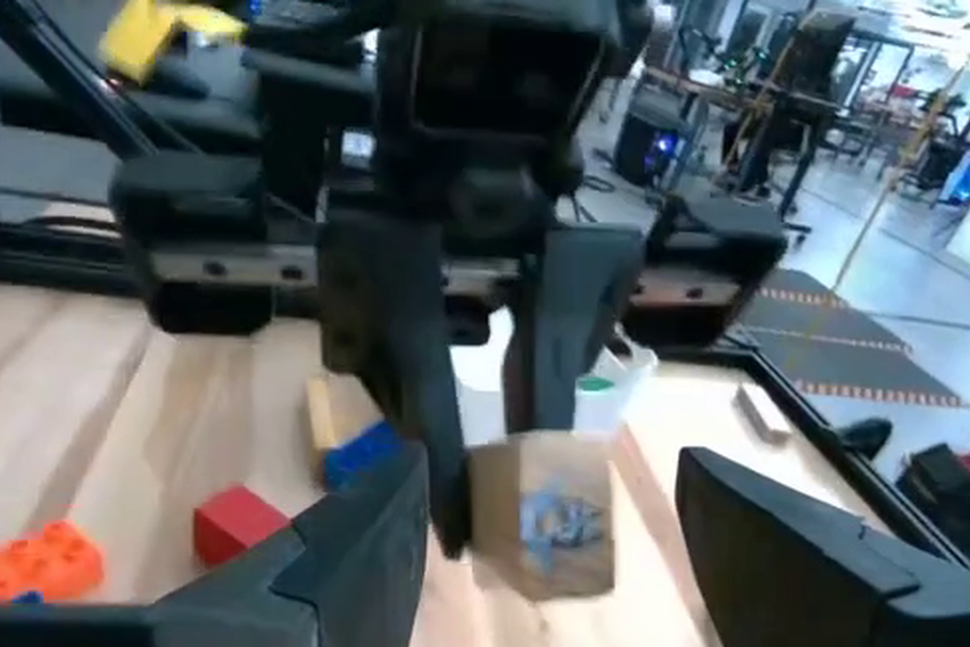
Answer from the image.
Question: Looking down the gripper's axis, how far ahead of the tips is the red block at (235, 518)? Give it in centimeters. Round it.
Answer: around 18 cm

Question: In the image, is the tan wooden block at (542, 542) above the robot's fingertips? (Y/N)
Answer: N

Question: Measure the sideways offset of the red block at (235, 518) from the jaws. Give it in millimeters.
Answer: 147 mm left

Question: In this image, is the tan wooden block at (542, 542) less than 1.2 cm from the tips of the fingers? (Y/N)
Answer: N

